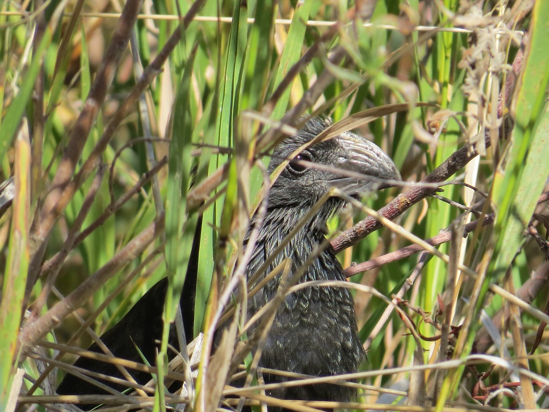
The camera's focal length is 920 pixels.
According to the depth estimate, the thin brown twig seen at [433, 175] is 38 cm from the camera.
